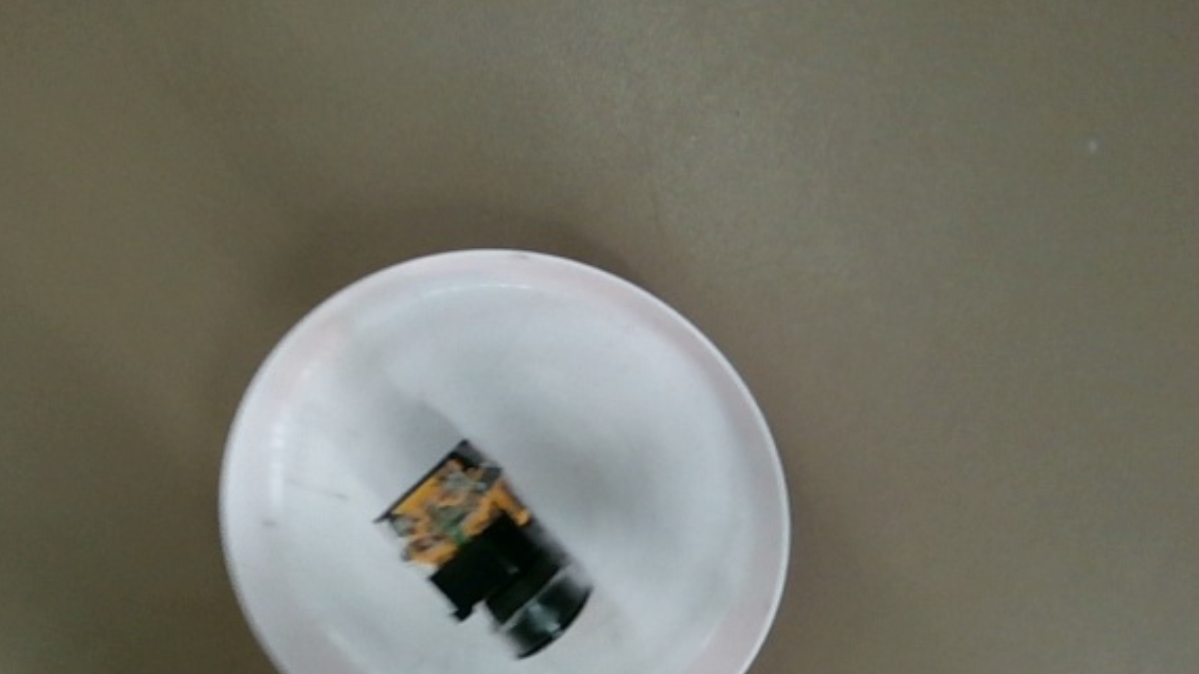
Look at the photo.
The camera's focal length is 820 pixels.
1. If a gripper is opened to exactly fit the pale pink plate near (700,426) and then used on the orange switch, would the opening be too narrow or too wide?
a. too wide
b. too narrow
a. too wide
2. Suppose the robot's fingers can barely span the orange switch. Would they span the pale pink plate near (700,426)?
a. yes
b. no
b. no
